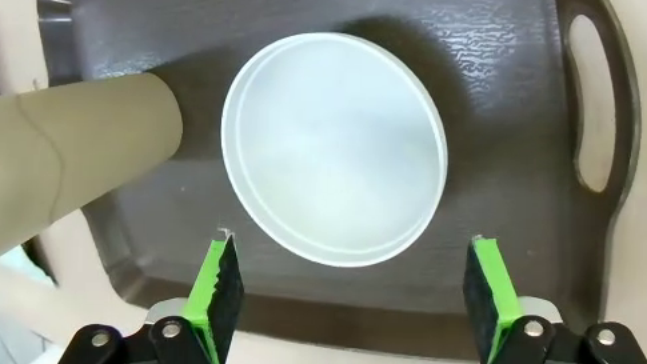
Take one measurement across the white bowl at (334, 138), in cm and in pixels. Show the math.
Actual size ≈ 12.2 cm
Edge pixels: (334, 34), (334, 264)
Size in the image = 264 − 34 = 230 px
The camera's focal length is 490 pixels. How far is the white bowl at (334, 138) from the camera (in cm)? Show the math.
Distance from the camera = focal length × actual size / size in the image = 490 × 12.2 / 230 = 26.0 cm
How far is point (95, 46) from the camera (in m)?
0.39
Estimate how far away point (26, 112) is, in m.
0.23
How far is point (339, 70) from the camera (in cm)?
25.4
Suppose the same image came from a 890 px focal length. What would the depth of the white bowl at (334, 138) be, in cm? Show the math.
Distance from the camera = focal length × actual size / size in the image = 890 × 12.2 / 230 = 47.2 cm
